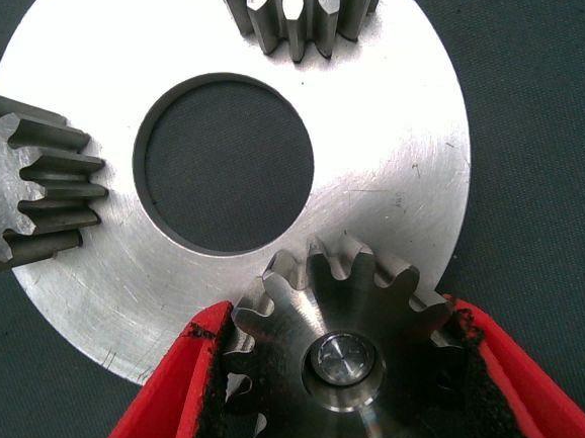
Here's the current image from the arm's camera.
Give me the direct distance from the point at (383,234) to the plate near (380,125). Round it.
Answer:
0.03 meters
Could you check if the smaller gear near (344,363) is closer to the camera than 0.11 meters?
A. No B. Yes
Answer:
B.
How much further away from here is the plate near (380,125) than the point at (526,386)? Round it.
Answer:
0.04 meters
How far do you reckon the point at (115,243) is from the smaller gear near (344,363)?
A. 0.21 meters B. 0.07 meters C. 0.37 meters D. 0.12 meters
Answer:
B.
Identify the one closer to the camera: the point at (244,373) or the point at (383,234).
A. the point at (383,234) B. the point at (244,373)
Answer:
B.
Not the pixel distance, the real one: how far is the point at (184,171) from the point at (526,386)?
A. 0.05 meters B. 0.10 meters C. 0.32 meters D. 0.18 meters
Answer:
B.
Work out how far the point at (184,171) is from the camera's viewpoint.
A. 0.22 meters B. 0.41 meters C. 0.12 meters
Answer:
C.
